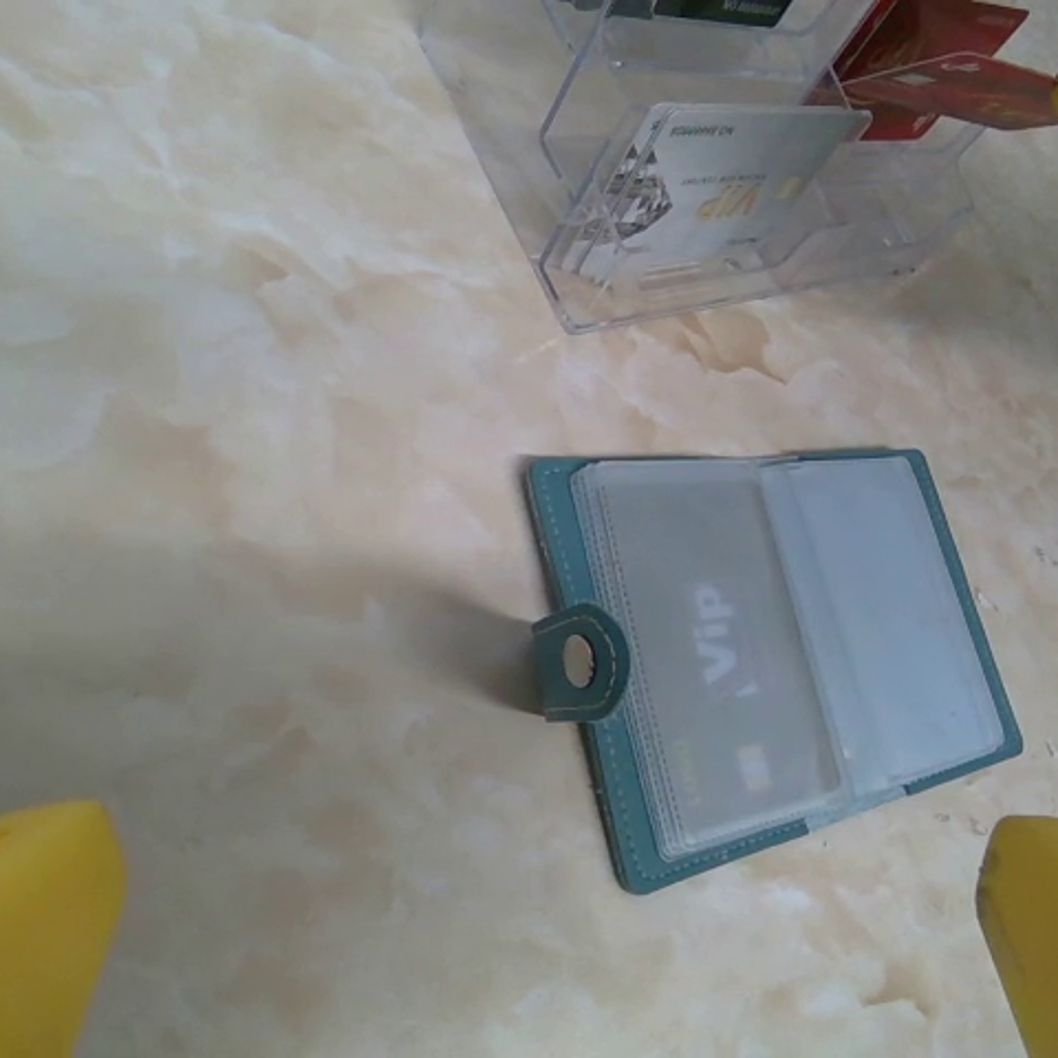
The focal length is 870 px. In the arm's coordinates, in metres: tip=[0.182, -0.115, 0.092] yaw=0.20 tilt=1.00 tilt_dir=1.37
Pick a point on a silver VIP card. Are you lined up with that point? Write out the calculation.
Silver VIP card: pixel (726, 640)
Spot straight below the gripper: (315, 882)
Gap right in the image: about 0.096 m
Gap up in the image: about 0.059 m
Image right, in the arm's axes = (cos(yaw), sin(yaw)) = (cos(0.20), sin(0.20)) = (0.980, 0.199)
Image up, in the arm's axes = (-sin(yaw), cos(yaw)) = (-0.199, 0.980)
Move = gap right * image right + gap up * image up = 0.096 * (0.980, 0.199) + 0.059 * (-0.199, 0.980) = (0.082, 0.077) m
Target = tip + move = (0.182, -0.115) + (0.082, 0.077) = (0.264, -0.038) m
Distance to move = sqrt(0.082^2 + 0.077^2) = 0.112 m
Lined up (within 0.02 m)? 0.112 >= 0.02, so no
